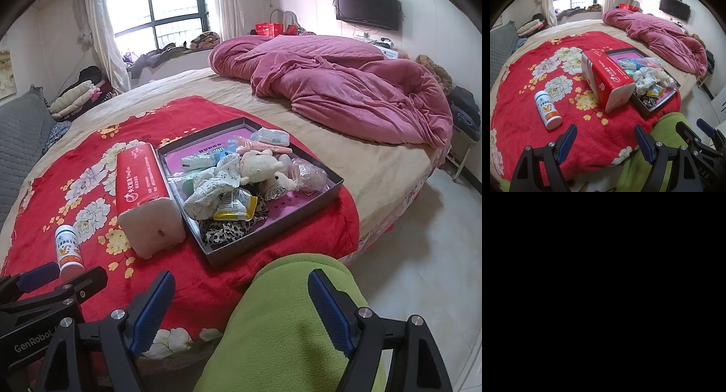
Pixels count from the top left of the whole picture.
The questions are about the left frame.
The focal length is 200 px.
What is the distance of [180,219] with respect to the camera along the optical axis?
24.8cm

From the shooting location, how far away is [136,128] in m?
0.613

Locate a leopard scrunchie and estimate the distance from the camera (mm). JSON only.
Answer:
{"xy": [225, 232], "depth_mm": 235}

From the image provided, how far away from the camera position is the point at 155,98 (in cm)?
96.5

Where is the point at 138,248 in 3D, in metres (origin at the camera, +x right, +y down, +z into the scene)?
(-0.135, 0.065, 0.232)

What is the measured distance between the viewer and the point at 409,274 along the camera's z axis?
1.920 ft

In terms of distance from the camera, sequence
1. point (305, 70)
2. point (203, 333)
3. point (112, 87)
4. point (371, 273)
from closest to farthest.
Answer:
1. point (203, 333)
2. point (305, 70)
3. point (371, 273)
4. point (112, 87)

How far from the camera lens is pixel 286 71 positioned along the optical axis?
1.787 feet

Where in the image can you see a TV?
(368, 8)

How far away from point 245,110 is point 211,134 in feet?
0.735

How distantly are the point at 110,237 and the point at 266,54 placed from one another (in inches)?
34.76

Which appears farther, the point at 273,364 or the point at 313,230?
the point at 313,230

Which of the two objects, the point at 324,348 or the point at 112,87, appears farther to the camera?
the point at 112,87

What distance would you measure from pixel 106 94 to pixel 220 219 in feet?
7.038

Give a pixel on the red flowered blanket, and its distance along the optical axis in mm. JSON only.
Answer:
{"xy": [211, 283], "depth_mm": 215}

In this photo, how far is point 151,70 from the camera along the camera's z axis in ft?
7.424

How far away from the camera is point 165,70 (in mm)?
2378

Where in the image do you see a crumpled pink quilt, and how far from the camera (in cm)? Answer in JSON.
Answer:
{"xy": [326, 87], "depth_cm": 44.4}

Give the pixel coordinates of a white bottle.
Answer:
(68, 250)

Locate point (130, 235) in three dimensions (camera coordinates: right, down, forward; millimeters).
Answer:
(-136, 44, 216)

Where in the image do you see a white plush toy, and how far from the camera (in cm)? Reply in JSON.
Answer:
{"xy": [261, 166], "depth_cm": 24.7}

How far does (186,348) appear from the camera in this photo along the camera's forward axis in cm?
19.4

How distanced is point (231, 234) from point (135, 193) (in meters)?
0.130
